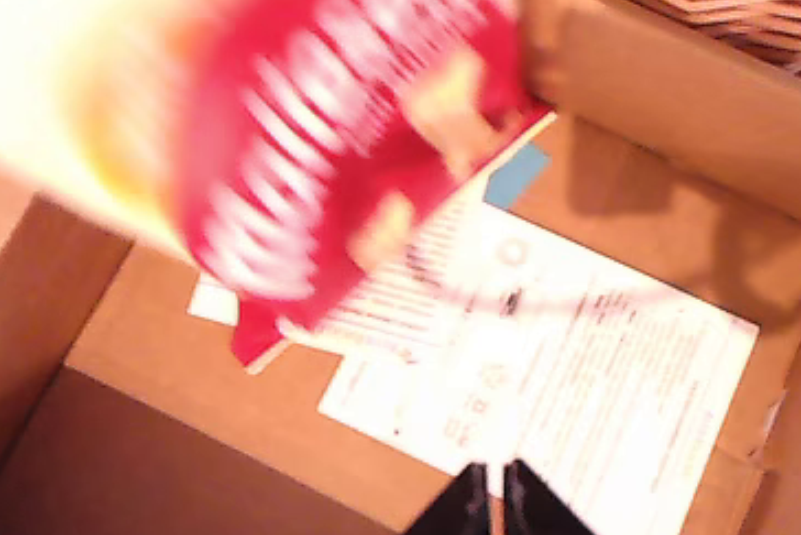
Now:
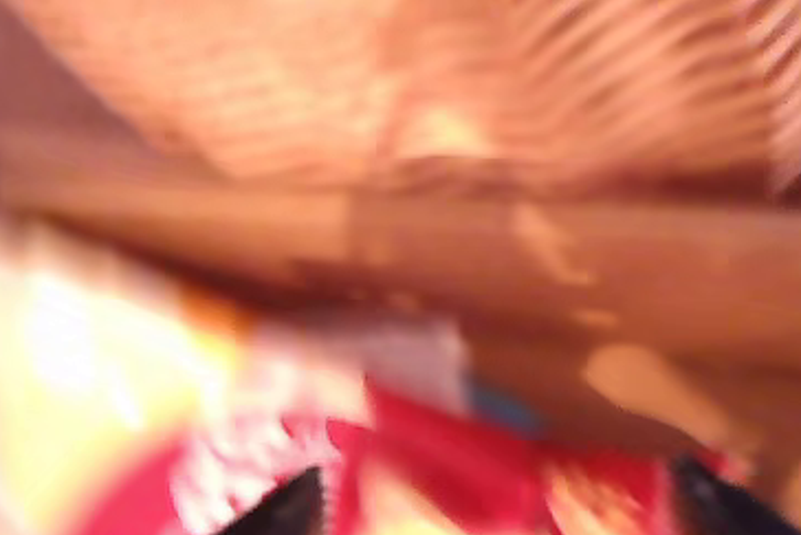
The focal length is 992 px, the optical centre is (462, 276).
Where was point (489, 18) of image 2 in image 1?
out of view
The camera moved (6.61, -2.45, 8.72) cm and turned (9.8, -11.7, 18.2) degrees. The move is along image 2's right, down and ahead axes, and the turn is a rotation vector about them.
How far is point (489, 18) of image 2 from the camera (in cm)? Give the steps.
In image 1: out of view, so can't triangulate
Depth by eye ≈ 14.9 cm
